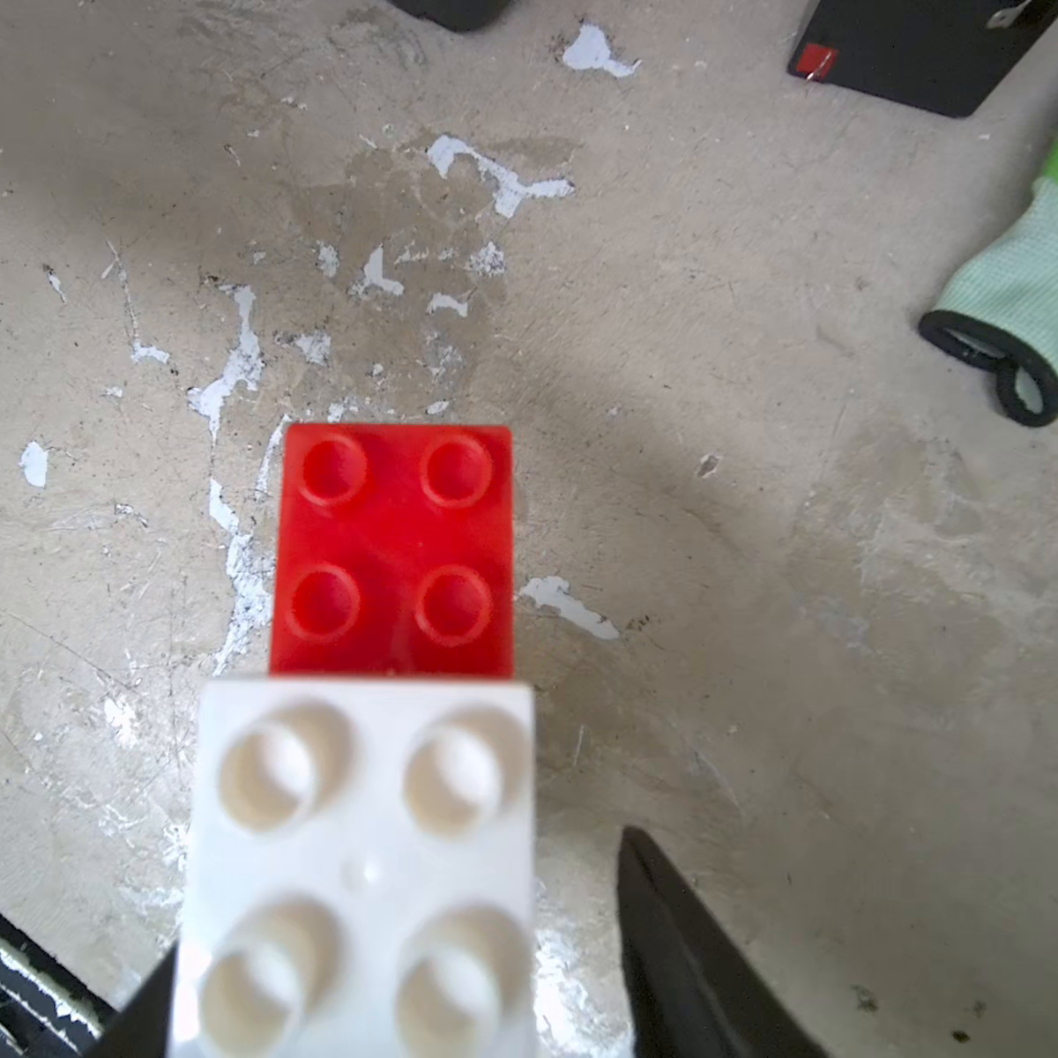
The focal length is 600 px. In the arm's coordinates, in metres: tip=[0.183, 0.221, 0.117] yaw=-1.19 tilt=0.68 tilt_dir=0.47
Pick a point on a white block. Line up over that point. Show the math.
White block: pixel (360, 843)
Going straight down, the gripper lands at: (451, 866)
Gap right in the image ≈ -0.005 m
Gap up in the image ≈ 0.014 m
Image right, in the arm's axes = (cos(yaw), sin(yaw)) = (cos(-1.19), sin(-1.19)) = (0.372, -0.928)
Image up, in the arm's axes = (-sin(yaw), cos(yaw)) = (0.928, 0.372)
Move = gap right * image right + gap up * image up = -0.005 * (0.372, -0.928) + 0.014 * (0.928, 0.372) = (0.011, 0.010) m
Goal = tip + move = (0.183, 0.221) + (0.011, 0.010) = (0.194, 0.231) m
Length of the move = sqrt(0.011^2 + 0.010^2) = 0.015 m
Already lined up (within 0.02 m)? 0.015 < 0.02, so yes
